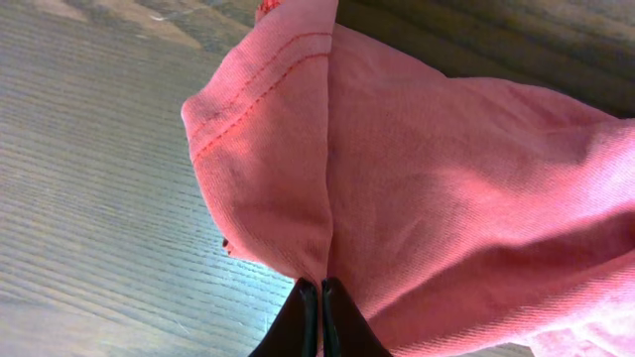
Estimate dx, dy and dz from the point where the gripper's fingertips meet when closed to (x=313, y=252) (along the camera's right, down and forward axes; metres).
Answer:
(-0.002, -0.004, 0.036)

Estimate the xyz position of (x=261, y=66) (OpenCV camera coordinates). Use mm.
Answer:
(-26, -49, 141)

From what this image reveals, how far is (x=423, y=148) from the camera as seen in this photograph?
0.157 m

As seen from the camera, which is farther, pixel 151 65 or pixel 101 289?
pixel 101 289

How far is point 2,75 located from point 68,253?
0.353 ft

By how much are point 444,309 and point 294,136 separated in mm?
114

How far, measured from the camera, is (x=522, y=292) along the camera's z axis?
0.160 meters

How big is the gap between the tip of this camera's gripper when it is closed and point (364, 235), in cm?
7.0

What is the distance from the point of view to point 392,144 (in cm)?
15.9

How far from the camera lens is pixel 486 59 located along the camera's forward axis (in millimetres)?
154

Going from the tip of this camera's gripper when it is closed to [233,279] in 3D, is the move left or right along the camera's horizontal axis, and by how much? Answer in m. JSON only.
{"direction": "left", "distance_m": 0.052}

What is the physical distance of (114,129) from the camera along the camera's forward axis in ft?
0.583

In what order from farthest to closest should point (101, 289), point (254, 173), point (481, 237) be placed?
point (101, 289) > point (481, 237) > point (254, 173)

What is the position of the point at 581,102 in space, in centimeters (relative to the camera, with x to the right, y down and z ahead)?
(12.8, -3.7, 15.6)

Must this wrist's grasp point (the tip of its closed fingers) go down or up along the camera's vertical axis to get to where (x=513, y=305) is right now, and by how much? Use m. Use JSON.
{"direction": "down", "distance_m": 0.029}

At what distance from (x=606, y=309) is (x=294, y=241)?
0.515 feet

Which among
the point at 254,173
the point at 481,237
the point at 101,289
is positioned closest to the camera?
the point at 254,173

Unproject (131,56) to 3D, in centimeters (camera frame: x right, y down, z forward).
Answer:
(-9.8, -6.4, 16.6)

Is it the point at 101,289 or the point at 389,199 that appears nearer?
the point at 389,199

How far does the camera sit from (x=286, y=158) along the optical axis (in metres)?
0.143

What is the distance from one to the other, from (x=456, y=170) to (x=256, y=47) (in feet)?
0.357

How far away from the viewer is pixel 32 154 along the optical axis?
18.5 centimetres

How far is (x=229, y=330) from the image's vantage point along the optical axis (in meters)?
0.207

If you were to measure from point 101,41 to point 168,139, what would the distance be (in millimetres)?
59

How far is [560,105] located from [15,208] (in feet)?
1.016

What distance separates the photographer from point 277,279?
0.640 feet

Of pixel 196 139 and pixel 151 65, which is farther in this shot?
pixel 151 65
